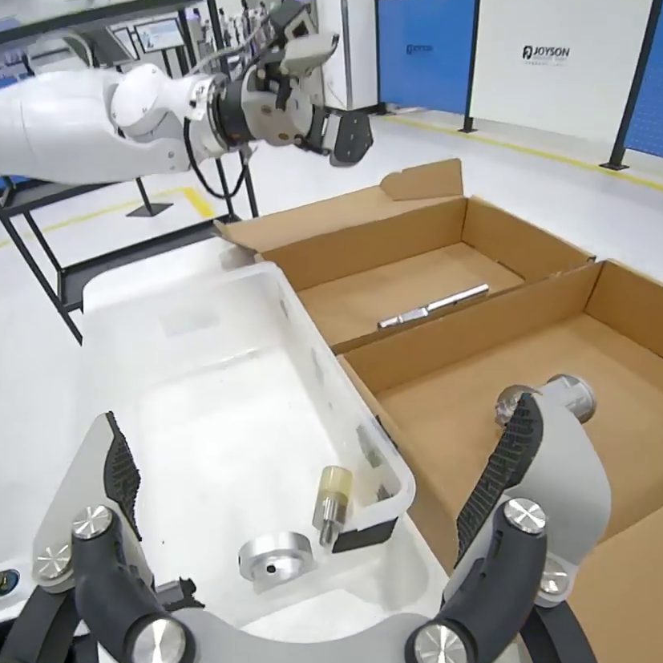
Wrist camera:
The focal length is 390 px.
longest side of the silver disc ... 0.051 m
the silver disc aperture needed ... 0.034 m
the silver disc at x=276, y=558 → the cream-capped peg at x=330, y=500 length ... 0.055 m
